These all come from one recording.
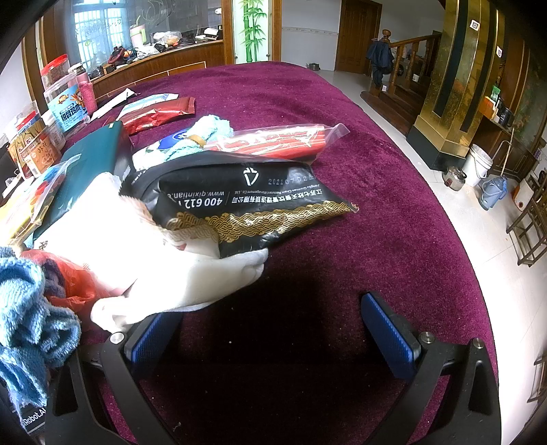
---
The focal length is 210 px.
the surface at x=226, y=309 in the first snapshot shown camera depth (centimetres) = 10.6
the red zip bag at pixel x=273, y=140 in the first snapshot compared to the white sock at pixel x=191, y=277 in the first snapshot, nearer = white sock
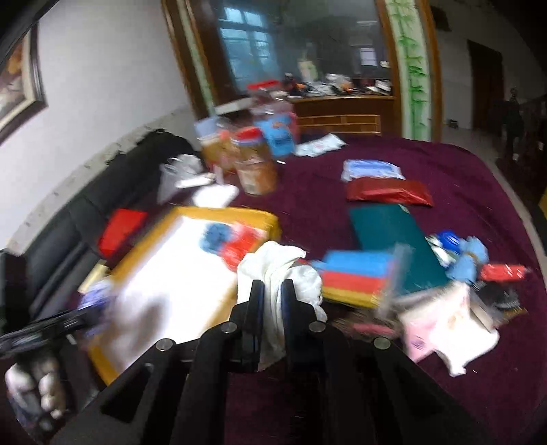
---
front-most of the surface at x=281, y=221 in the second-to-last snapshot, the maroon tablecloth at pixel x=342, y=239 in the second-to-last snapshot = surface at x=281, y=221 in the second-to-last snapshot
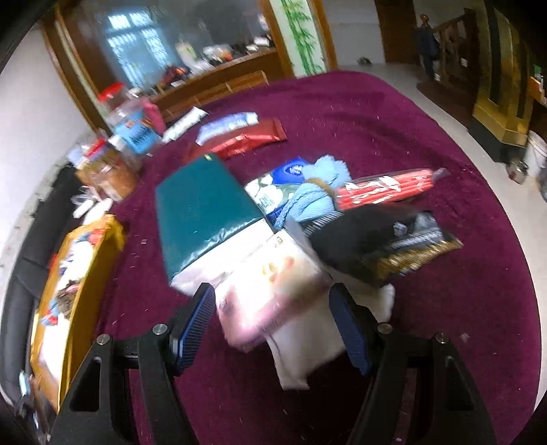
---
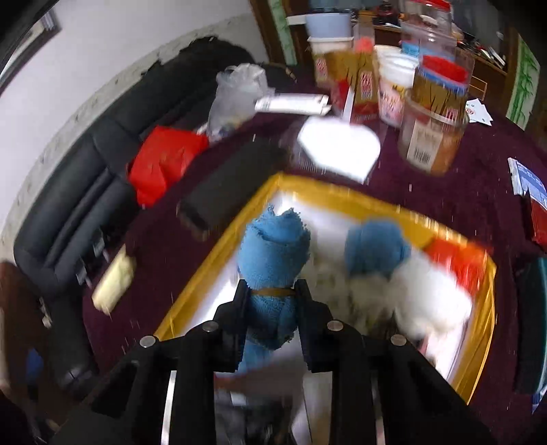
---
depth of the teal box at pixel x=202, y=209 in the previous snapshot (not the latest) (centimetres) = 16.4
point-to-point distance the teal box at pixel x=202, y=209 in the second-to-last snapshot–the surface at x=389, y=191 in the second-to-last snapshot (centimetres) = 14.5
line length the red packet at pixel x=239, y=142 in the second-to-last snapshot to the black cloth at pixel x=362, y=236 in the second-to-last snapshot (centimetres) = 24.8
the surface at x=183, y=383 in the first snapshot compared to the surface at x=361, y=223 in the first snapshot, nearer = surface at x=183, y=383 in the first snapshot
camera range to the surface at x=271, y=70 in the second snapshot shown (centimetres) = 116.6
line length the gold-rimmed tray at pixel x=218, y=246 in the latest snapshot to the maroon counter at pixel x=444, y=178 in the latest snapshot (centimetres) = 26.8
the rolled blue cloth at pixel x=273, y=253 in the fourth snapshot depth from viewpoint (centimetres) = 9.6
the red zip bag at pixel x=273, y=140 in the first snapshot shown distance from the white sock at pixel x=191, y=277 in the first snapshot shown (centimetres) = 9.3
